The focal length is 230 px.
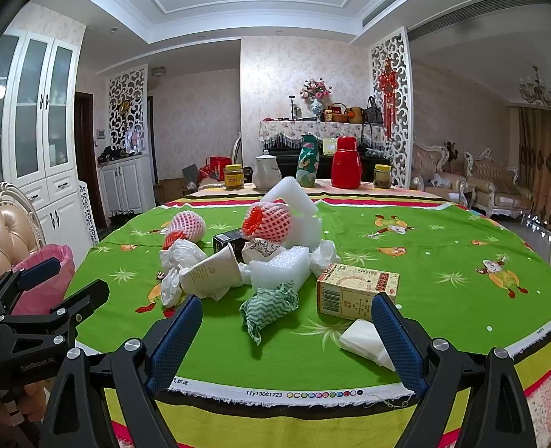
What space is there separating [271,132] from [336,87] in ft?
3.83

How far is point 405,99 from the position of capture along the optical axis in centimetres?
202.9

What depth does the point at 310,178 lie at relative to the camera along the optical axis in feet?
3.31

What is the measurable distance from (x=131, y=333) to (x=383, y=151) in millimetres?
3055

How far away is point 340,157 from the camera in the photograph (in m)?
0.98

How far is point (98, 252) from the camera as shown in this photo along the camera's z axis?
46.1 cm

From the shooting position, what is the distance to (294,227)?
1.332ft

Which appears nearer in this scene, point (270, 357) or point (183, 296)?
point (270, 357)

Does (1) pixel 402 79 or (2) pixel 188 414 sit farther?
(1) pixel 402 79

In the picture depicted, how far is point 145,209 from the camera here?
10.197 feet

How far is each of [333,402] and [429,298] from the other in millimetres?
224

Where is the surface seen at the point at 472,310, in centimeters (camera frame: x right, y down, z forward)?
(29.0, 12.4, 23.5)

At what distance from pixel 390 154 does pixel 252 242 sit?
2747mm

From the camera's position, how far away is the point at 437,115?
108.71 inches

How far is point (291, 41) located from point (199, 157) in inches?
97.96

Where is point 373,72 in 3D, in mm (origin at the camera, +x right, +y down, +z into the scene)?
(1314, -2127, 2521)

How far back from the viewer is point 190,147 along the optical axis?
3850mm

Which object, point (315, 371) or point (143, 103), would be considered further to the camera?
point (143, 103)

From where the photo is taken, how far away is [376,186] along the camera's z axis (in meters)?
1.00

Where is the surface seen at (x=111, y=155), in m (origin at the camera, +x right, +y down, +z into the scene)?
(-2.525, -1.068, 2.815)

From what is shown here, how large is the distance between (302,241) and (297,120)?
2.46 m

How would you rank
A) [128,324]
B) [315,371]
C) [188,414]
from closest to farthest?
[188,414], [315,371], [128,324]

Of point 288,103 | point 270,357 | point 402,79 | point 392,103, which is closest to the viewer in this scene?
point 270,357
